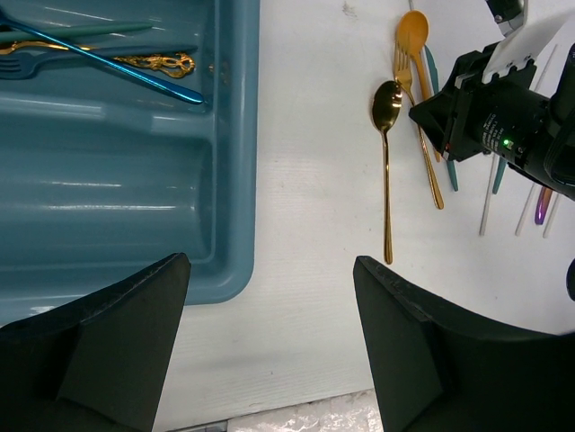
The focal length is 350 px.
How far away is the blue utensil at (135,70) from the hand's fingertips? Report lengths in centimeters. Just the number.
24.5
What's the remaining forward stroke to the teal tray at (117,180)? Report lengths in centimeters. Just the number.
13.9
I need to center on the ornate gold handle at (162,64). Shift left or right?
left
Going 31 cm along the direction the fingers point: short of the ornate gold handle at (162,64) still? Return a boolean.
False
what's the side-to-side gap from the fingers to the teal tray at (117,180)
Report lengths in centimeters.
left by 14.1
